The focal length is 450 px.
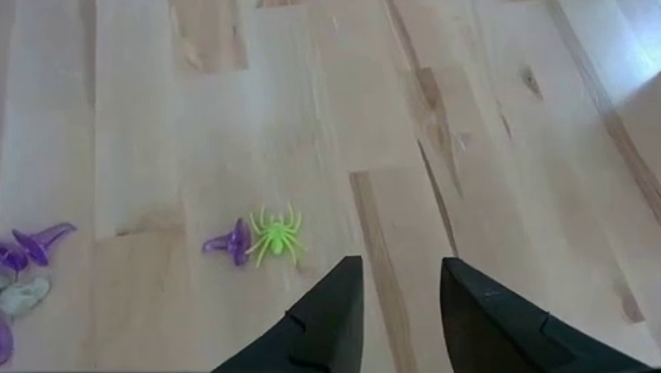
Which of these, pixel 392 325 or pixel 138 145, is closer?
pixel 392 325

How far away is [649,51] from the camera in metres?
0.288

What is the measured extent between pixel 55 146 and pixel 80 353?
0.111m

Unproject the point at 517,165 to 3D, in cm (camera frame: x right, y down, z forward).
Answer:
(10.7, -1.2, 24.8)

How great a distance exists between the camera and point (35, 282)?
8.42 inches

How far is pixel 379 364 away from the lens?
0.661 ft

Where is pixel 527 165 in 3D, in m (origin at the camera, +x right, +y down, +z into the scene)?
(0.113, -0.012, 0.248)

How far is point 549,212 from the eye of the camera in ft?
0.772

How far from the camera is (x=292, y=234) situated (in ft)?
0.751

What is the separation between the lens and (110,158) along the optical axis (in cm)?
24.7

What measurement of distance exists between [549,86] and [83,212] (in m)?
0.276

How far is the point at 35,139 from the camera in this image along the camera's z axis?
0.826 feet

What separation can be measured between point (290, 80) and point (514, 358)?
0.759ft

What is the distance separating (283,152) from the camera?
0.821 feet

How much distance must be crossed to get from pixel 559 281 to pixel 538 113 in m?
0.105

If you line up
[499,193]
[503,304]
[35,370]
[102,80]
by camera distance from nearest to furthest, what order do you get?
[503,304] < [35,370] < [499,193] < [102,80]

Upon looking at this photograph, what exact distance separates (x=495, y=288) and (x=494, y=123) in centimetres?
19.7

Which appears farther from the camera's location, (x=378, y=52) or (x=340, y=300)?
(x=378, y=52)

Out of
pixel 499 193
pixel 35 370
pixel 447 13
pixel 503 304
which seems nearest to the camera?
pixel 503 304

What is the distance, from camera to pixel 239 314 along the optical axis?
211 mm

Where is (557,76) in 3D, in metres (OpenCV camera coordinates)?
(0.146, -0.071, 0.277)

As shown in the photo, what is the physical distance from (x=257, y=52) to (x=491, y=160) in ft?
0.506

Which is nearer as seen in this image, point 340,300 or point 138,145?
point 340,300
